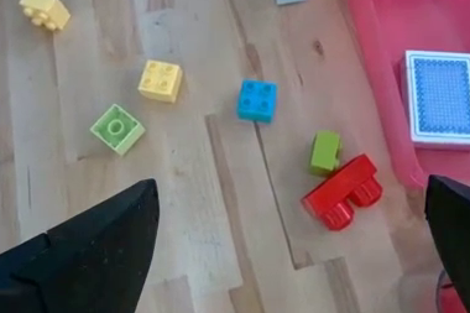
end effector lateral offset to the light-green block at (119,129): left by 14 cm
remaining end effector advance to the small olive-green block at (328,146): 22 cm
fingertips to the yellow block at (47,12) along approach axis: 31 cm
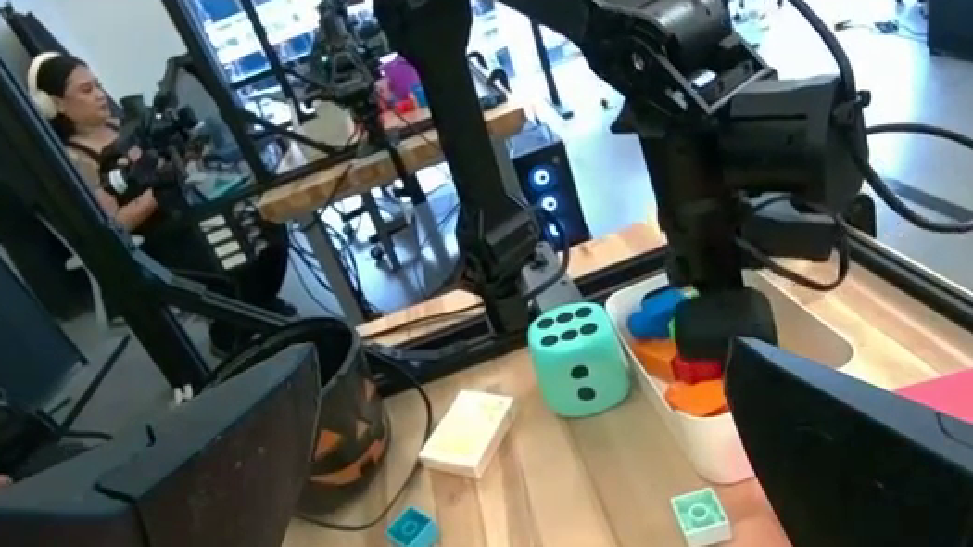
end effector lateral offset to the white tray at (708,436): right by 16 cm
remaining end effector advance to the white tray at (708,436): 28 cm
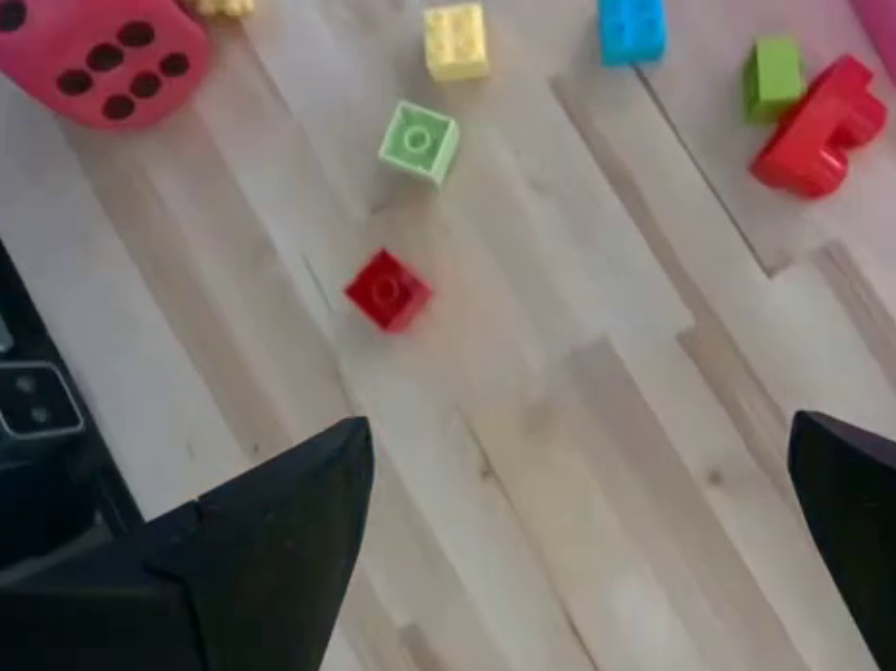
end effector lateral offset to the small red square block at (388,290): left by 9 cm
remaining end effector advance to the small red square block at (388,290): 22 cm
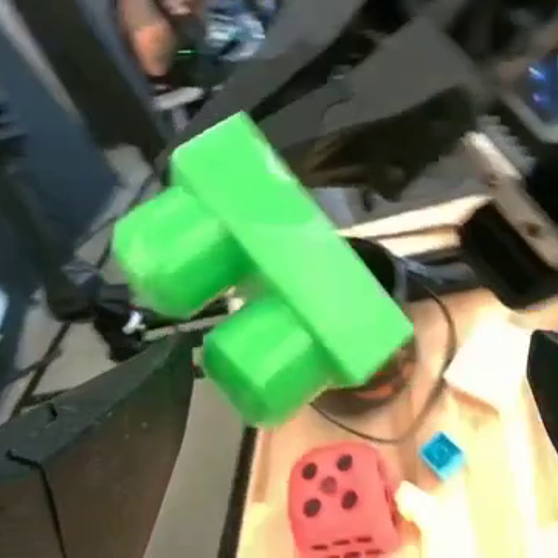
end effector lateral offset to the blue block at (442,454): right by 10 cm
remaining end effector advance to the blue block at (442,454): 29 cm
